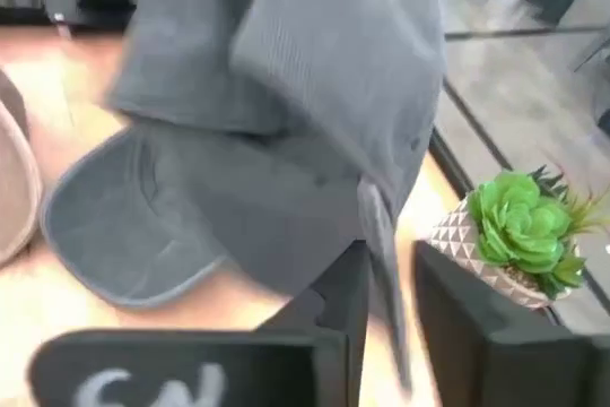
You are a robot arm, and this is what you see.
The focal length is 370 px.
L/R of the tan hat w.r.t. gripper:
left
remaining end effector advance to the tan hat:
223 mm
